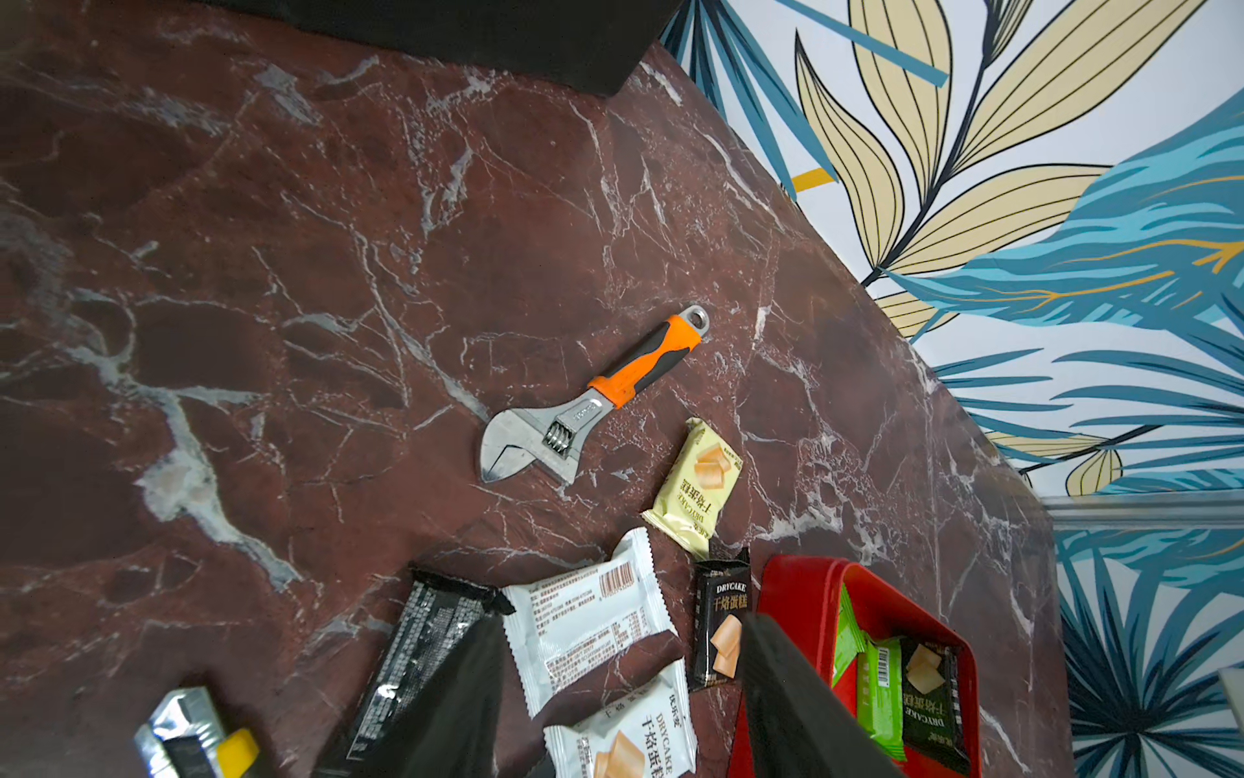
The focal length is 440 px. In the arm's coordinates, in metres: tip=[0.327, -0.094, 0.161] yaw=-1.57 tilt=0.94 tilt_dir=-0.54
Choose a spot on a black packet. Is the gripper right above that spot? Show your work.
Black packet: pixel (447, 603)
Spot straight below the gripper: (453, 579)
Gap right in the picture: about -0.002 m
Gap up in the picture: about -0.009 m
Picture right, in the arm's axes = (cos(yaw), sin(yaw)) = (cos(-1.57), sin(-1.57)) = (0.001, -1.000)
Picture up, in the arm's axes = (-sin(yaw), cos(yaw)) = (1.000, 0.001)
Move = gap right * picture right + gap up * picture up = -0.002 * (0.001, -1.000) + (-0.009) * (1.000, 0.001) = (-0.009, 0.002) m
Target = tip + move = (0.327, -0.094) + (-0.009, 0.002) = (0.318, -0.092) m
Distance to move = sqrt((-0.009)^2 + 0.002^2) = 0.009 m
Lined up (within 0.02 m)? 0.009 < 0.02, so yes
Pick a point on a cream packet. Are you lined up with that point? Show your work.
Cream packet: pixel (702, 479)
Spot straight below the gripper: (453, 579)
Gap right in the picture: about 0.154 m
Gap up in the picture: about 0.050 m
Picture right, in the arm's axes = (cos(yaw), sin(yaw)) = (cos(-1.57), sin(-1.57)) = (0.001, -1.000)
Picture up, in the arm's axes = (-sin(yaw), cos(yaw)) = (1.000, 0.001)
Move = gap right * picture right + gap up * picture up = 0.154 * (0.001, -1.000) + 0.050 * (1.000, 0.001) = (0.050, -0.154) m
Target = tip + move = (0.327, -0.094) + (0.050, -0.154) = (0.377, -0.248) m
Distance to move = sqrt(0.050^2 + (-0.154)^2) = 0.162 m
Lined up (within 0.02 m)? 0.162 >= 0.02, so no
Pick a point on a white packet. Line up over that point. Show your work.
White packet: pixel (637, 741)
Spot straight below the gripper: (453, 579)
Gap right in the picture: about 0.102 m
Gap up in the picture: about -0.080 m
Picture right, in the arm's axes = (cos(yaw), sin(yaw)) = (cos(-1.57), sin(-1.57)) = (0.001, -1.000)
Picture up, in the arm's axes = (-sin(yaw), cos(yaw)) = (1.000, 0.001)
Move = gap right * picture right + gap up * picture up = 0.102 * (0.001, -1.000) + (-0.080) * (1.000, 0.001) = (-0.080, -0.102) m
Target = tip + move = (0.327, -0.094) + (-0.080, -0.102) = (0.247, -0.196) m
Distance to move = sqrt((-0.080)^2 + (-0.102)^2) = 0.130 m
Lined up to begin with (within 0.02 m)? 0.130 >= 0.02, so no
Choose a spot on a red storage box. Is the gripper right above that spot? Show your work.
Red storage box: pixel (801, 585)
Spot straight below the gripper: (453, 579)
Gap right in the picture: about 0.222 m
Gap up in the picture: about -0.014 m
Picture right, in the arm's axes = (cos(yaw), sin(yaw)) = (cos(-1.57), sin(-1.57)) = (0.001, -1.000)
Picture up, in the arm's axes = (-sin(yaw), cos(yaw)) = (1.000, 0.001)
Move = gap right * picture right + gap up * picture up = 0.222 * (0.001, -1.000) + (-0.014) * (1.000, 0.001) = (-0.014, -0.222) m
Target = tip + move = (0.327, -0.094) + (-0.014, -0.222) = (0.313, -0.316) m
Distance to move = sqrt((-0.014)^2 + (-0.222)^2) = 0.222 m
Lined up (within 0.02 m)? 0.222 >= 0.02, so no
